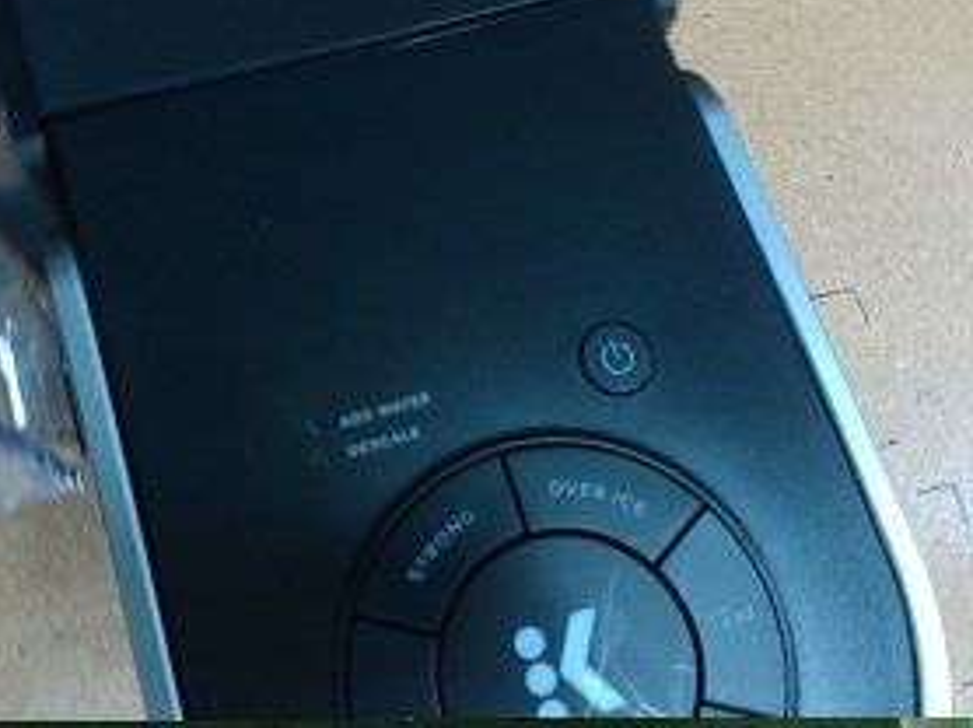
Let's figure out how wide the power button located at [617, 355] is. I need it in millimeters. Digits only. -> 11
